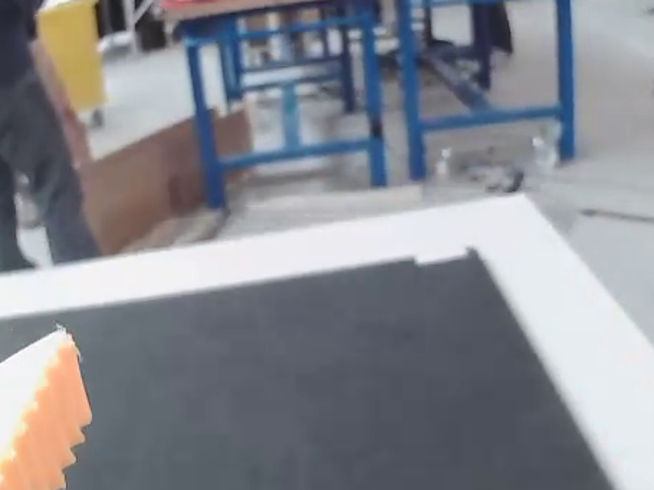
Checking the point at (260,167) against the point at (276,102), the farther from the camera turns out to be the point at (276,102).
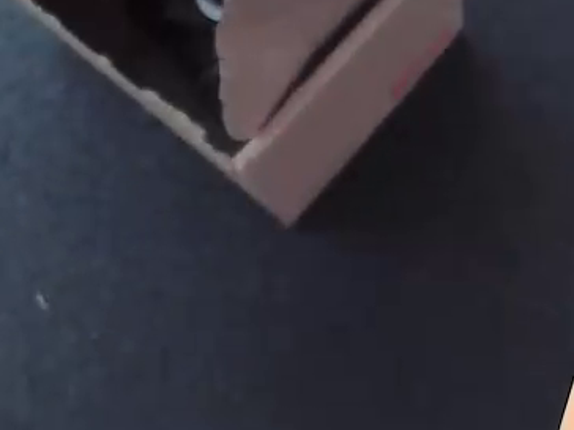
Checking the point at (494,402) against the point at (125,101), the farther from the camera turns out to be the point at (125,101).
